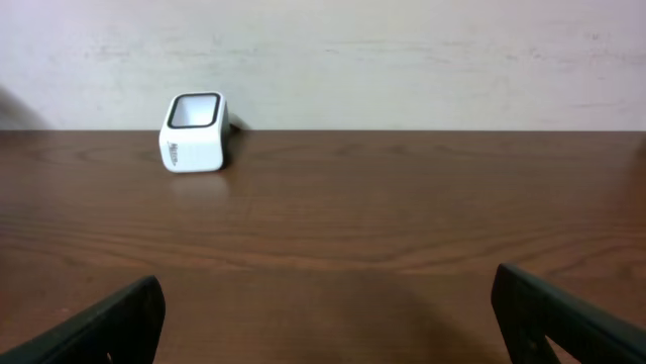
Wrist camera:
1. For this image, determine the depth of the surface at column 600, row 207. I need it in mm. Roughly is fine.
399 millimeters
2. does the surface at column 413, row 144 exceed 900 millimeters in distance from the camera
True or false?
false
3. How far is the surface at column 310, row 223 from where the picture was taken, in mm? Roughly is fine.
382 millimeters
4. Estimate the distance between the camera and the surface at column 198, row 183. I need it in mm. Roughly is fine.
461 millimeters
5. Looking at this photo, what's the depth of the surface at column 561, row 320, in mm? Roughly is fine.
68 millimeters
